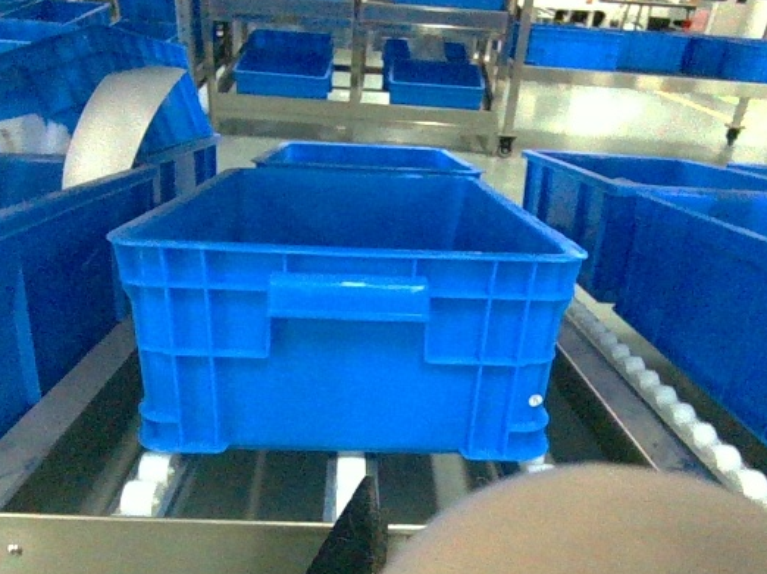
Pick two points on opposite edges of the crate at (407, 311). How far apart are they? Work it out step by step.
True span ≈ 28.7 cm
Edges: (131, 306), (563, 315)
Span in the image = √((563 - 131)² + (315 - 306)²) = 432 px
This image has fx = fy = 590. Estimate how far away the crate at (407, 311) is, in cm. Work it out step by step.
Distance = focal length × true span / span in the image = 590 × 28.7 / 432 = 39.2 cm
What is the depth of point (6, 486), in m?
0.364
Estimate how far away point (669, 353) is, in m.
0.660
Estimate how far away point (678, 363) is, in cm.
64.3
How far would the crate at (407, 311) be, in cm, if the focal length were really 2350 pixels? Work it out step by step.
Distance = focal length × true span / span in the image = 2350 × 28.7 / 432 = 156.1 cm
